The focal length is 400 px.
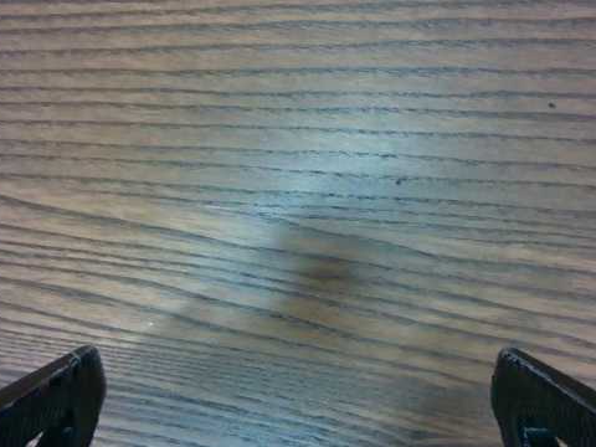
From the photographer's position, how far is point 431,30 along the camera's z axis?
0.516 ft

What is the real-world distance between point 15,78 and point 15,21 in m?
0.024

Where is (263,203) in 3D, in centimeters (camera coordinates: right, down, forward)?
(-1.3, -0.8, 15.6)

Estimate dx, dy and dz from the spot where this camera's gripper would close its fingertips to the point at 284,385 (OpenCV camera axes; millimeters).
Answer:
(-4, 27, 57)

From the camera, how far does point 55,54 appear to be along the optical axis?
0.163 metres

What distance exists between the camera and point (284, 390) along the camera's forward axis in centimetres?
15.2

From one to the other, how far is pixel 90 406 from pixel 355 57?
0.144 m

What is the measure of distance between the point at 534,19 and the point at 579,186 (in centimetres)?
6.8

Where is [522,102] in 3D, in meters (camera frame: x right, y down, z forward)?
(0.086, -0.047, 0.154)

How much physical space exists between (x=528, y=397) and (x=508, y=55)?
13.0cm

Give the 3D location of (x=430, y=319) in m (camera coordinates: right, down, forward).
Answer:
(0.050, 0.036, 0.151)

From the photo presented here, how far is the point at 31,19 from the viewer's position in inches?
6.46

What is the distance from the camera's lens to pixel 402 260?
0.502ft

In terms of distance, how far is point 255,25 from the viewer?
16.0 cm

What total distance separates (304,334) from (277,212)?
47 mm

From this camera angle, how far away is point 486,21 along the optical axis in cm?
15.7

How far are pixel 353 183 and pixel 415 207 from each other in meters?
0.025

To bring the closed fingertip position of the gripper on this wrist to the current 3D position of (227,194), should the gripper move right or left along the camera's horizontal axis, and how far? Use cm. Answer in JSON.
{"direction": "left", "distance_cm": 2.7}

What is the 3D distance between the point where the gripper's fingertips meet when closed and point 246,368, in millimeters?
64

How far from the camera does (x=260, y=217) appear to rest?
15.6 centimetres

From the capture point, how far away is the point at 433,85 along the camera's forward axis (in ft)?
0.512

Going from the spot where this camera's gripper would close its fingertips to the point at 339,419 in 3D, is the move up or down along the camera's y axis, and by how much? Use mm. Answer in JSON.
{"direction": "down", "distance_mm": 39}
